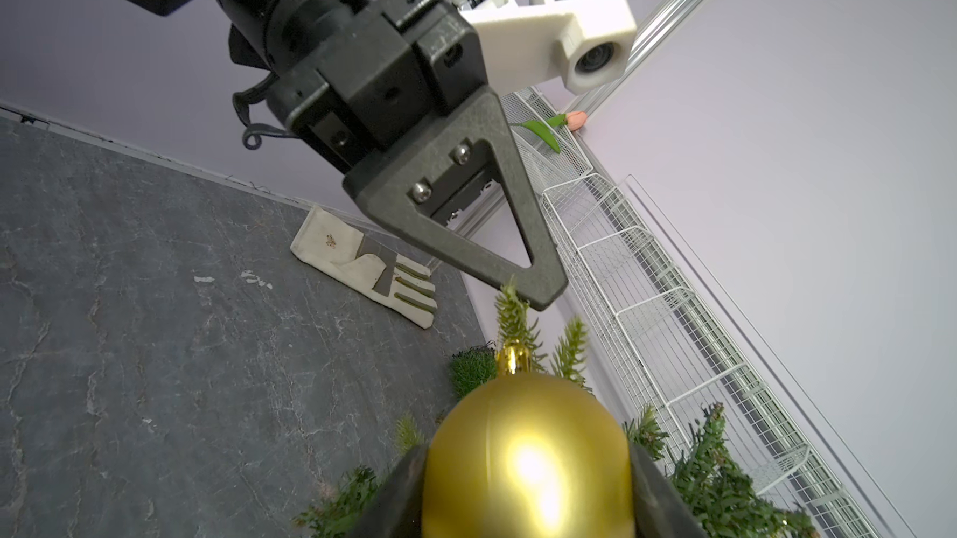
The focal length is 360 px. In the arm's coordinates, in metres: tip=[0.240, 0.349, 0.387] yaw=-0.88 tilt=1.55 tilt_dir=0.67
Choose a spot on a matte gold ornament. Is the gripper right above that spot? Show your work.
Matte gold ornament: at (525, 487)
Spot straight below the gripper: (522, 469)
Offset right in the picture ≈ -0.013 m
Offset up in the picture ≈ -0.016 m
Picture right, in the arm's axes = (cos(yaw), sin(yaw)) = (cos(-0.88), sin(-0.88)) = (0.637, -0.771)
Picture up, in the arm's axes = (-sin(yaw), cos(yaw)) = (0.771, 0.637)
Move = offset right × picture right + offset up × picture up = -0.013 × (0.637, -0.771) + (-0.016) × (0.771, 0.637) = (-0.021, 0.000) m
New position = tip + move = (0.240, 0.349) + (-0.021, 0.000) = (0.219, 0.349) m
Distance to move = √((-0.021)² + 0.000²) = 0.021 m
Lined up (within 0.02 m)? 0.021 ≥ 0.02, so no
